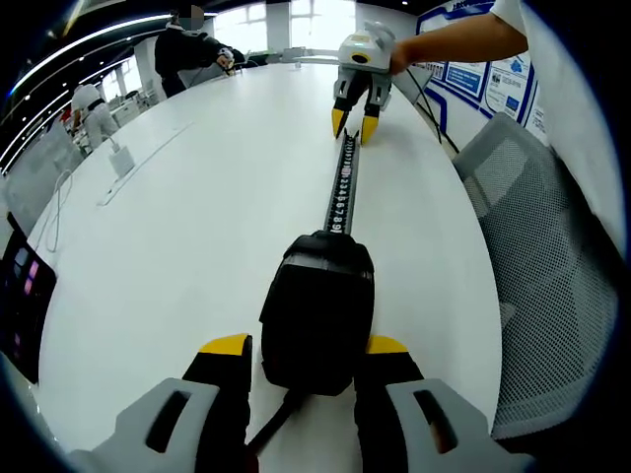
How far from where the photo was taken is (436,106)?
7.894ft

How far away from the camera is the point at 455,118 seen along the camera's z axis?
1.934m

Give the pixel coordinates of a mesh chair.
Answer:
[532, 247]

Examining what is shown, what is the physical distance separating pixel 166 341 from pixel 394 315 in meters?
0.190

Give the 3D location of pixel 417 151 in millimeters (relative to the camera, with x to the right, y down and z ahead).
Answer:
(193, -159, 315)

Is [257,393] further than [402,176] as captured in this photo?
No

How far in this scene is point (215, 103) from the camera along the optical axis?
502 mm

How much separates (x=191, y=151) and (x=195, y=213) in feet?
0.583

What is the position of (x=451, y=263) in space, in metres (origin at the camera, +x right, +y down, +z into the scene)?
(0.146, 0.025, 0.179)

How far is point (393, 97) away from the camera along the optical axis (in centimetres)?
57.4

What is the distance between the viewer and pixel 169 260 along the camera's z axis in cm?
17.4

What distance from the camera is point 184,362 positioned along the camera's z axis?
120mm

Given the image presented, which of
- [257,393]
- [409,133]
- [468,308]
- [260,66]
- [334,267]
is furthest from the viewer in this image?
[260,66]

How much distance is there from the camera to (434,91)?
232.3 centimetres

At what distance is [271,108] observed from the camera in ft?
1.393

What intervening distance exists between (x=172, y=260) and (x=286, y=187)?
0.495ft

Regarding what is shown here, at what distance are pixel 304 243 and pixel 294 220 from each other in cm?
12.8

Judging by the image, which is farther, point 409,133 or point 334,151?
point 409,133
